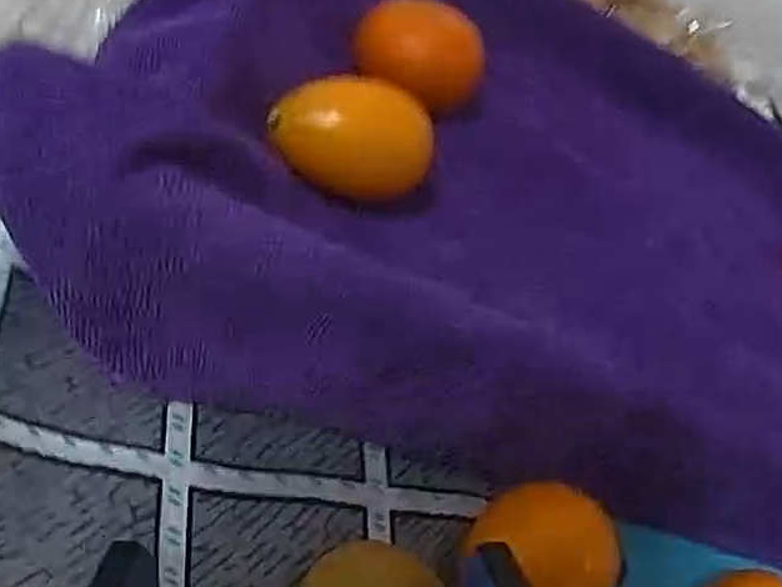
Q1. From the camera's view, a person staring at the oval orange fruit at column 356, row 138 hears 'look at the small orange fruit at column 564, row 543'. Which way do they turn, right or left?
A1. right

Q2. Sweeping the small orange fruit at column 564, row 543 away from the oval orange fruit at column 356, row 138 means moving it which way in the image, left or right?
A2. right

